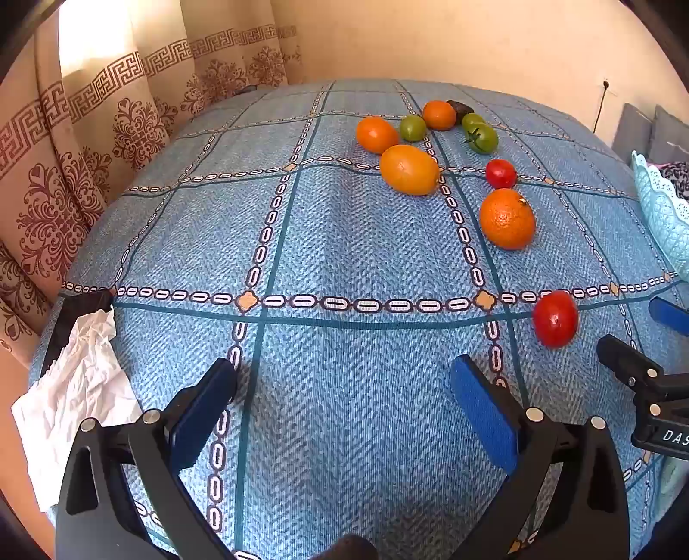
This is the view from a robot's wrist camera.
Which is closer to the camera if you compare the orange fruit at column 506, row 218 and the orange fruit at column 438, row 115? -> I'd say the orange fruit at column 506, row 218.
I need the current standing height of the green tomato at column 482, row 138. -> I'd say 2.7cm.
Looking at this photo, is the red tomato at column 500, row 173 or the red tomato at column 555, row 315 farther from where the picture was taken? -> Probably the red tomato at column 500, row 173.
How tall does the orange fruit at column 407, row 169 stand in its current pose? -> I'd say 2.8cm.
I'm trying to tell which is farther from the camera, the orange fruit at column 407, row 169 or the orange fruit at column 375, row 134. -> That's the orange fruit at column 375, row 134.
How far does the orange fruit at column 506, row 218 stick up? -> It stands 3.1cm high.
